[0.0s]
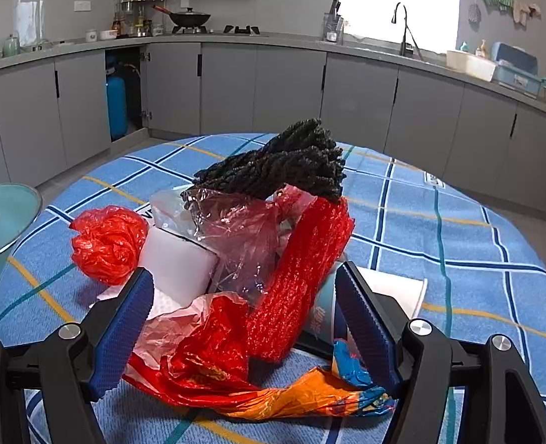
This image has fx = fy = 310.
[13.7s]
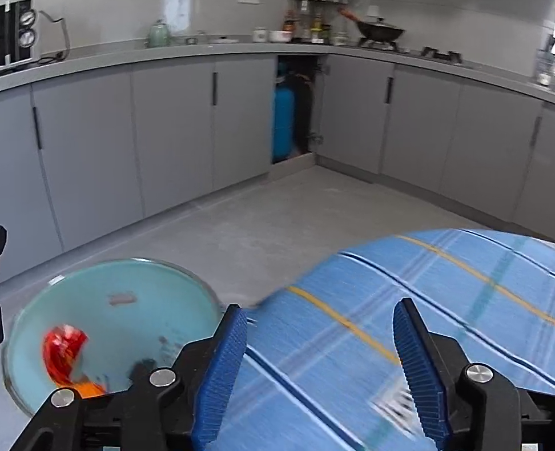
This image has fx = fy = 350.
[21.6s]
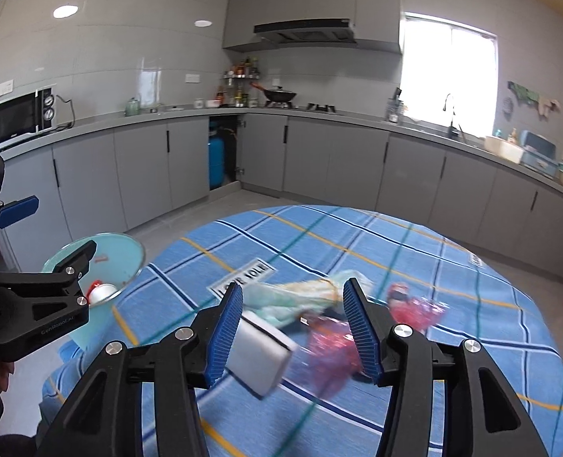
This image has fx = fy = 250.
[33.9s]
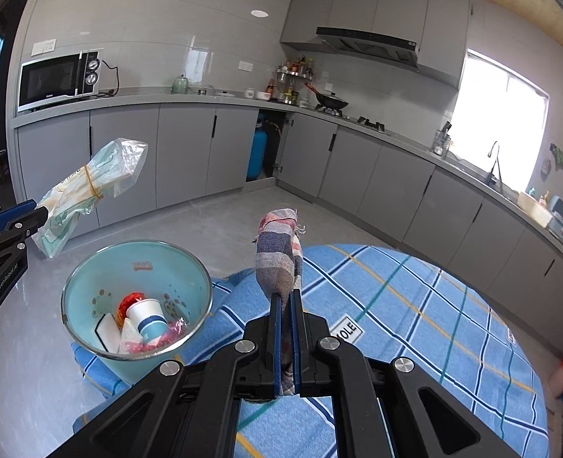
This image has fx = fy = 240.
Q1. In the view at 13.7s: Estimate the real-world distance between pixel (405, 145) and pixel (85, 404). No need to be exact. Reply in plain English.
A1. Around 1996 millimeters.

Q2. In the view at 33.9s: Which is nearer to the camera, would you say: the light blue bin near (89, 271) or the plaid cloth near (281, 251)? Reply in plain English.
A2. That would be the plaid cloth.

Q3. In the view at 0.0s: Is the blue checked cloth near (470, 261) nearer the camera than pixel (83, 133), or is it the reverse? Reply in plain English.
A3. The blue checked cloth near (470, 261) is closer to the camera.

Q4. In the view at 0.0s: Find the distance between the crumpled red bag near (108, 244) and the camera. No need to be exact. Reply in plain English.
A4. That's 204 millimeters.

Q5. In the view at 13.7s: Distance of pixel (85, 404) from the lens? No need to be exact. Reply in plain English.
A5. Roughly 69 millimeters from the viewpoint.

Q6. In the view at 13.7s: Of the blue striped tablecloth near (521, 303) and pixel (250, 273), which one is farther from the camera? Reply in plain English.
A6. Pixel (250, 273) is farther.

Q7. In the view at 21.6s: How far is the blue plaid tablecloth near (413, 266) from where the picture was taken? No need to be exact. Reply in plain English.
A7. Its depth is about 359 millimeters.

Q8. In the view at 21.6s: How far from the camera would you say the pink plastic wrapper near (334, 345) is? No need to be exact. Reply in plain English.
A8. The camera is 178 millimeters from the pink plastic wrapper near (334, 345).

